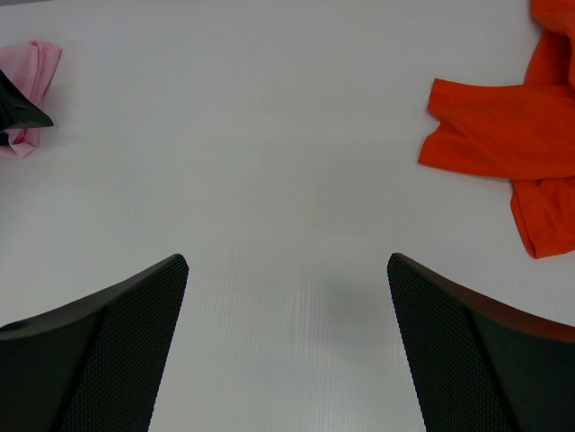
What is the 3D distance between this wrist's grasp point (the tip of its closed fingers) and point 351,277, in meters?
0.239

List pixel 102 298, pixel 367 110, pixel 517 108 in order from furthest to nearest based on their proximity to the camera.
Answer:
pixel 367 110 → pixel 517 108 → pixel 102 298

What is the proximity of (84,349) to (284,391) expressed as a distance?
1.066 feet

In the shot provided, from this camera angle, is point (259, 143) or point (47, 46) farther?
point (47, 46)

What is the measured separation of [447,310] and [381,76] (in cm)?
38.6

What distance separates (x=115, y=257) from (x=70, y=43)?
0.370 metres

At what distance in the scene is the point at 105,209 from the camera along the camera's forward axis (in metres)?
0.460

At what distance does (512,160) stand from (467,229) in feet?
0.262

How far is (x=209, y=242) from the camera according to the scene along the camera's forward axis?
0.418 meters

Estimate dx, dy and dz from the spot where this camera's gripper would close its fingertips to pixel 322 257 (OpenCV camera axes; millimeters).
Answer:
(38, 23, 236)

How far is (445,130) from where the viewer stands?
0.375 meters

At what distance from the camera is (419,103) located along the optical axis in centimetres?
40.2

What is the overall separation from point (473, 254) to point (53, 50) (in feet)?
2.172

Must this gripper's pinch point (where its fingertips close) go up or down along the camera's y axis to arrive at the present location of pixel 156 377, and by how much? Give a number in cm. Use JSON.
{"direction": "down", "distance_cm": 3.5}

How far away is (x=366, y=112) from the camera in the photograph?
41.4cm

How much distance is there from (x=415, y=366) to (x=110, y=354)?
0.096 meters

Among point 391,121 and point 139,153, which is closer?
point 391,121

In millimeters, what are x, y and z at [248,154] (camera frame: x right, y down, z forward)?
(-50, -82, 434)

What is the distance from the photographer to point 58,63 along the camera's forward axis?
21.58 inches

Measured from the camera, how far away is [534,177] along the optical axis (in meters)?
0.337

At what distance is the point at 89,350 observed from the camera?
0.259 feet

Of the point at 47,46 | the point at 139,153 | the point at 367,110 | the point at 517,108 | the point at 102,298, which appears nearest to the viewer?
the point at 102,298

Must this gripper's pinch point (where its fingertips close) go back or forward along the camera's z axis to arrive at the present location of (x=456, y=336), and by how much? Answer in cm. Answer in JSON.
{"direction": "back", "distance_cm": 5.9}

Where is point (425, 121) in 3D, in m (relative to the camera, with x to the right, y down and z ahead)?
(0.155, -0.113, 0.396)

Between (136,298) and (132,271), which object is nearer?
(136,298)

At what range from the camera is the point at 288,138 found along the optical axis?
0.428 m

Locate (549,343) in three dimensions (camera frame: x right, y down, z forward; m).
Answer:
(0.046, 0.022, 0.061)
